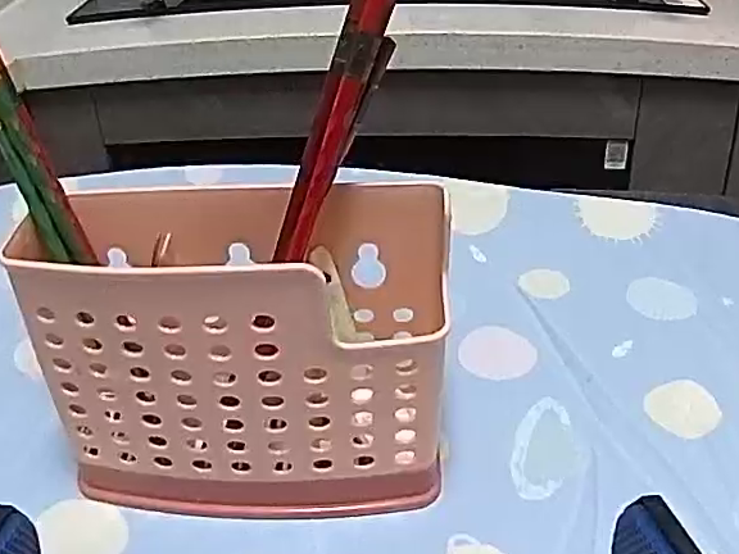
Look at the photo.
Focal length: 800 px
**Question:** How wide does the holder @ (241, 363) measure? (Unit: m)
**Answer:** 0.178 metres

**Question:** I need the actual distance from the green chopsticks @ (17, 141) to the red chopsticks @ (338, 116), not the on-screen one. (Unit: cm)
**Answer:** 14.2 centimetres

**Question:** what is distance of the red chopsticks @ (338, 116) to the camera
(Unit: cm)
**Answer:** 31.2 centimetres

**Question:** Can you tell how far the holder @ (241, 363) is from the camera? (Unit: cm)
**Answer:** 32.3 centimetres

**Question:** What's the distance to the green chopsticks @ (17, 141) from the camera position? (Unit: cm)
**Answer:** 32.8 centimetres

